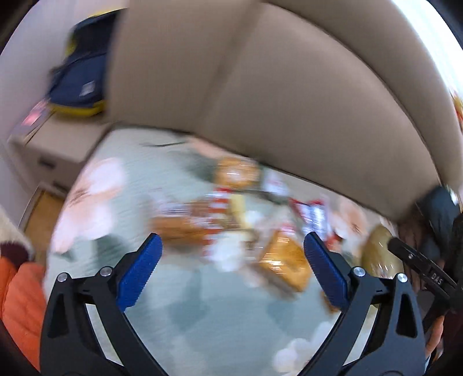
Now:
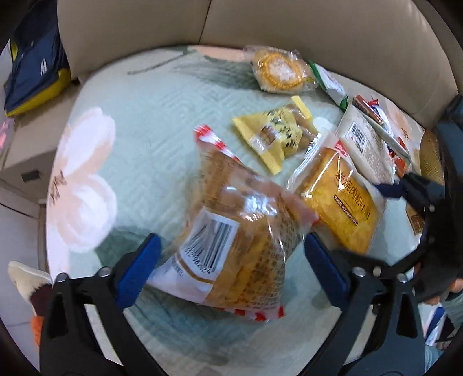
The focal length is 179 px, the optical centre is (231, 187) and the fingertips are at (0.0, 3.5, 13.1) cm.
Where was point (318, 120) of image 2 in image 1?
[251, 213]
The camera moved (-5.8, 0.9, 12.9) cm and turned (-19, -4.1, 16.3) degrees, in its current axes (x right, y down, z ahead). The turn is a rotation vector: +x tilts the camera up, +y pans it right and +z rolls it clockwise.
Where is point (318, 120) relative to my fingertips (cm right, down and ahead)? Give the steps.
Same point in image 1: (251, 213)
Lens distortion: too large to triangulate
Depth by eye: about 20.1 cm
Right of the camera: about 11.4 cm
Down from the camera: about -8.7 cm
From the fingertips = (right, down, depth) - fingertips = (11.4, -8.7, 20.1) - (0.0, 3.5, 13.1) = (11.4, -12.2, 7.0) cm
Would closing now pinch that exact spot? no
